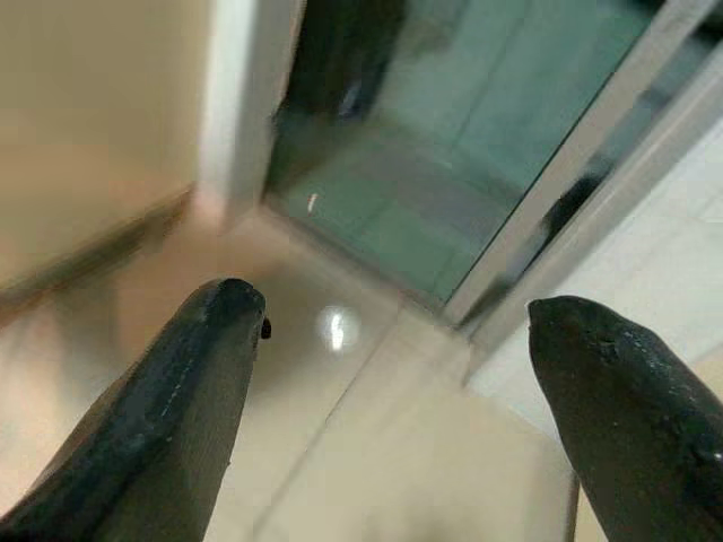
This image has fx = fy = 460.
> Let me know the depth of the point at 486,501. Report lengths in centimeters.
I'd estimate 87.1 centimeters.
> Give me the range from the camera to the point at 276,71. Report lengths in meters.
0.951 meters, roughly.
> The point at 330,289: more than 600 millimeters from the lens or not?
yes
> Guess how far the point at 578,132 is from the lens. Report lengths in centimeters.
I'd say 81.7 centimeters.
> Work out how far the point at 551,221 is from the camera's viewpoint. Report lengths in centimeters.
Estimated at 87.4 centimeters.
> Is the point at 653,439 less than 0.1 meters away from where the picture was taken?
yes
